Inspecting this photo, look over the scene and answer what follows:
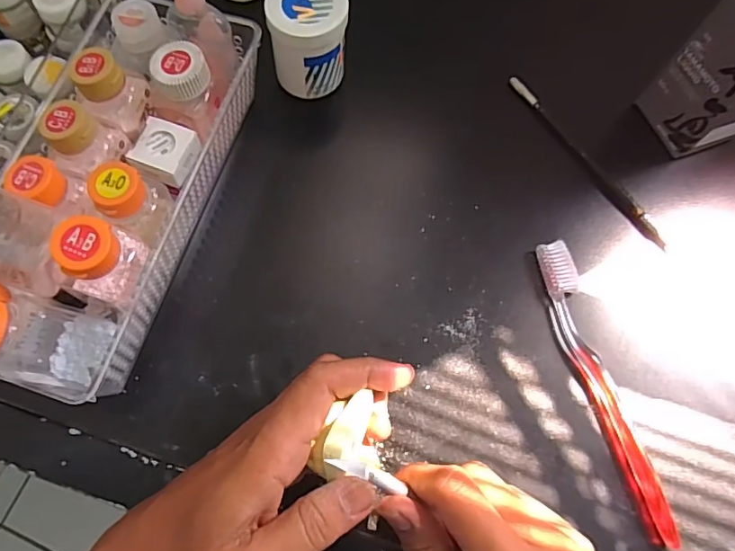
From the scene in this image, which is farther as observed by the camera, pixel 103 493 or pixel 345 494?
pixel 103 493

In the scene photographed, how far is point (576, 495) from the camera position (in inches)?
12.53

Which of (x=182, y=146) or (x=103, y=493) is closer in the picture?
(x=103, y=493)

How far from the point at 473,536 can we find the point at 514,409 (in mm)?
118

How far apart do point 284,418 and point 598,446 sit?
0.661ft

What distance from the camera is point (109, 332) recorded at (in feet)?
0.920

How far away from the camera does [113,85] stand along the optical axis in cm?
32.1

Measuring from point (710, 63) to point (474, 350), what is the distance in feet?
0.761

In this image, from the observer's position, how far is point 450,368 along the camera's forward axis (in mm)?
341

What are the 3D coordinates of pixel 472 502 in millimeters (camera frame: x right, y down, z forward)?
(47, 103, 239)

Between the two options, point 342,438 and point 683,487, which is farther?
point 683,487

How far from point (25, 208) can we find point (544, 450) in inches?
13.10

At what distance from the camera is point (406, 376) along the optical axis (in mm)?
269

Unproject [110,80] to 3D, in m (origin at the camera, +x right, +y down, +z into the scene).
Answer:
(-0.161, -0.122, 0.317)

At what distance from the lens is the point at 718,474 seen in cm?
32.6

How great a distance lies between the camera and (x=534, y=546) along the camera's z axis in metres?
0.235

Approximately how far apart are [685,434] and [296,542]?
0.256 m

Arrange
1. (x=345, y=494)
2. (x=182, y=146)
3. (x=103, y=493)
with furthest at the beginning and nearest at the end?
1. (x=182, y=146)
2. (x=103, y=493)
3. (x=345, y=494)

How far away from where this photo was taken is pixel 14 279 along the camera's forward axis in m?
0.272

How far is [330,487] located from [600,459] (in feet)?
0.578

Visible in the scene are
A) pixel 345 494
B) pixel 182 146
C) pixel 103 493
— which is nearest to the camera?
pixel 345 494

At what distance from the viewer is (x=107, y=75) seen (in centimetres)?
31.6

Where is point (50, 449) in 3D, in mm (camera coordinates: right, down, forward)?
(-193, 107, 300)
